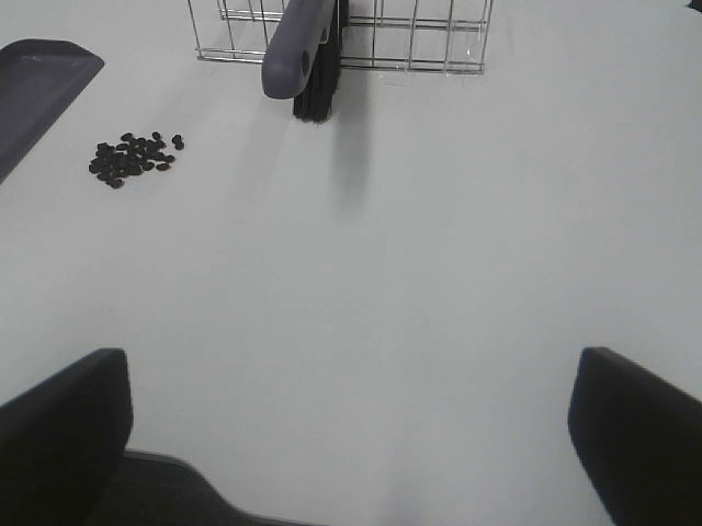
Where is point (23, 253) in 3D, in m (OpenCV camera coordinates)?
(-0.254, 0.007, 0.430)

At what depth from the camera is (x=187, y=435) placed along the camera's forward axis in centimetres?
34.4

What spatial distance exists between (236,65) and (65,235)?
0.250 meters

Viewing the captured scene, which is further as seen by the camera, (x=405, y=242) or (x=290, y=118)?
(x=290, y=118)

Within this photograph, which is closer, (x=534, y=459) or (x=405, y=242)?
(x=534, y=459)

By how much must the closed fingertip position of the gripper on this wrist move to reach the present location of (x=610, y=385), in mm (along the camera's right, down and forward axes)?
(49, -4, -15)

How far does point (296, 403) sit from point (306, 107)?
0.286 meters

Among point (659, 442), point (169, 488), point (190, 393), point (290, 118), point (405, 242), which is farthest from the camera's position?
point (290, 118)

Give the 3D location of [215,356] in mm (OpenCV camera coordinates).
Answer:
(-93, 77, 375)

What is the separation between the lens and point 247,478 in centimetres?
32.8

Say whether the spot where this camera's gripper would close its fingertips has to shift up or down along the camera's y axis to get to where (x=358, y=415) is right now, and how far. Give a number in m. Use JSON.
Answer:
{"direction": "down", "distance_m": 0.078}

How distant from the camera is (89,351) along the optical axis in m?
0.380

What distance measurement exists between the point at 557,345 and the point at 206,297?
9.86 inches

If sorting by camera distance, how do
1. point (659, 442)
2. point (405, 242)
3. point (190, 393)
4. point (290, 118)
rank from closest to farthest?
point (659, 442)
point (190, 393)
point (405, 242)
point (290, 118)

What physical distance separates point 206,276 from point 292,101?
21.4 centimetres

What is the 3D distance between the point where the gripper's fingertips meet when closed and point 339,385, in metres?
0.249

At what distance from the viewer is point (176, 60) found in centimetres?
58.1

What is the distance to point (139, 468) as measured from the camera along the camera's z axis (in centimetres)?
33.2

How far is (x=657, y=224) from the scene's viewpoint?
1.443ft

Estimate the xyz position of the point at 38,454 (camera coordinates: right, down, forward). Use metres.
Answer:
(-0.049, 0.033, 0.087)

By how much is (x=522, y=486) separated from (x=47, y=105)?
0.527 m

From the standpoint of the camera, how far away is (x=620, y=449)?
0.103m

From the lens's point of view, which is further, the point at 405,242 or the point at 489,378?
the point at 405,242

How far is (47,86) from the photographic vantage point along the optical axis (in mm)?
557

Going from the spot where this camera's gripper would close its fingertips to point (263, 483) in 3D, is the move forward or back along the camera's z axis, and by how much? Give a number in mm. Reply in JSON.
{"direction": "forward", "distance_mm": 206}

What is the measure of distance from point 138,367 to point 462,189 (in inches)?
11.29

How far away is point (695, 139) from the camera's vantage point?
499 mm
